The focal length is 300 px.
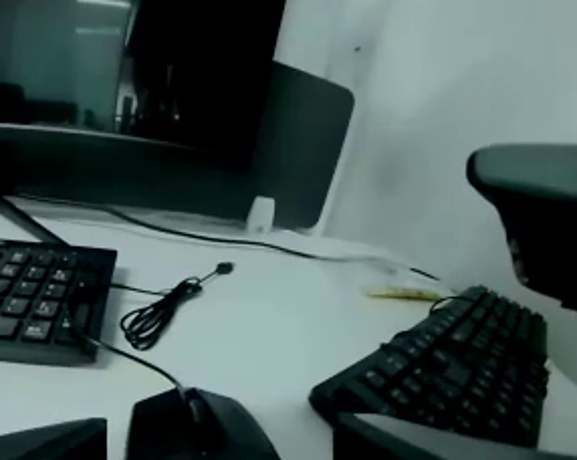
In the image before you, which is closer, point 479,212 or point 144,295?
point 144,295

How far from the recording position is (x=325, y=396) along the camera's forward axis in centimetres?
16.2

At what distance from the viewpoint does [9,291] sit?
0.459 feet

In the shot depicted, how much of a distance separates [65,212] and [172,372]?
294mm

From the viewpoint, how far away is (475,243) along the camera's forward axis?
57.7cm

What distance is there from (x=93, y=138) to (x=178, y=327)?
8.10 inches

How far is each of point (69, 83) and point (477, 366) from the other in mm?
433

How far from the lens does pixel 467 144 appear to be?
611mm

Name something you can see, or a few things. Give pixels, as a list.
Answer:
- coiled cable [174,305]

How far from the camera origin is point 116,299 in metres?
0.20

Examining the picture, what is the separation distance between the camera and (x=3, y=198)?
279 millimetres

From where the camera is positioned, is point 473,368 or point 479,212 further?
point 479,212

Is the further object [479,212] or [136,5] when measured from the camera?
[479,212]

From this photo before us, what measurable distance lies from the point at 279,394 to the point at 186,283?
0.429 feet

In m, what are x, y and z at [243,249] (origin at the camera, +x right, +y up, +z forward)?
(-0.058, -0.024, 0.391)

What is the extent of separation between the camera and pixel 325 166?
19.84 inches

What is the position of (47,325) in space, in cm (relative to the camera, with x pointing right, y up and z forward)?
(-13.3, -5.0, 13.0)

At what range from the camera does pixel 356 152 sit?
70.6 centimetres
